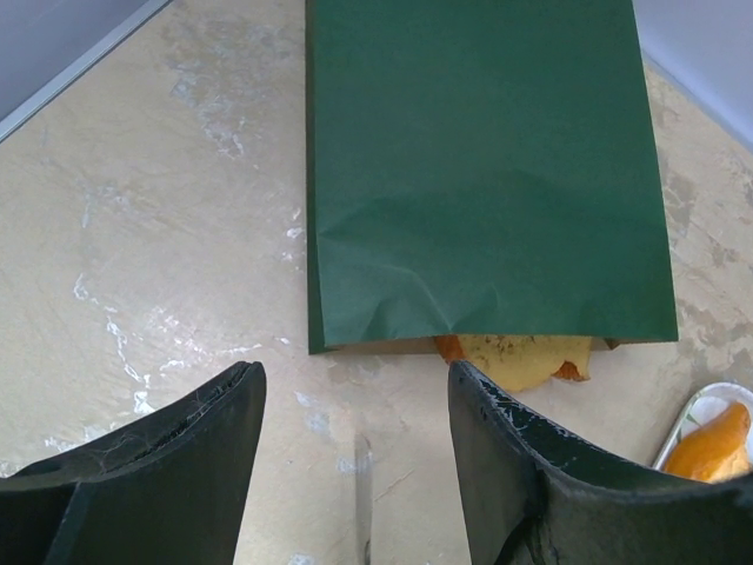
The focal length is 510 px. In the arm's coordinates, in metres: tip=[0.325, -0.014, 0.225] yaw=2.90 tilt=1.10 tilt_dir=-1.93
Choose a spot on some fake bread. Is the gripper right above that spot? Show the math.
Fake bread: pixel (520, 359)
Where the gripper would land: (298, 395)
Gap right in the picture ~ 0.154 m
Gap up in the picture ~ 0.024 m
Picture right, in the arm's axes = (cos(yaw), sin(yaw)) = (cos(2.90), sin(2.90)) = (-0.971, 0.239)
Picture up, in the arm's axes = (-sin(yaw), cos(yaw)) = (-0.239, -0.971)
Move = gap right * picture right + gap up * picture up = 0.154 * (-0.971, 0.239) + 0.024 * (-0.239, -0.971) = (-0.155, 0.014) m
Target = tip + move = (0.325, -0.014) + (-0.155, 0.014) = (0.170, 0.000) m
Distance to move = sqrt((-0.155)**2 + 0.014**2) = 0.156 m
Lined up (within 0.02 m)? 0.156 >= 0.02, so no
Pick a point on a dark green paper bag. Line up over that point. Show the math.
Dark green paper bag: pixel (488, 230)
Where the gripper would land: (298, 395)
Gap right in the picture ~ 0.102 m
Gap up in the picture ~ 0.094 m
Picture right, in the arm's axes = (cos(yaw), sin(yaw)) = (cos(2.90), sin(2.90)) = (-0.971, 0.239)
Picture up, in the arm's axes = (-sin(yaw), cos(yaw)) = (-0.239, -0.971)
Move = gap right * picture right + gap up * picture up = 0.102 * (-0.971, 0.239) + 0.094 * (-0.239, -0.971) = (-0.122, -0.067) m
Target = tip + move = (0.325, -0.014) + (-0.122, -0.067) = (0.203, -0.081) m
Distance to move = sqrt((-0.122)**2 + (-0.067)**2) = 0.139 m
Lined up before moving (within 0.02 m)? 0.139 >= 0.02, so no
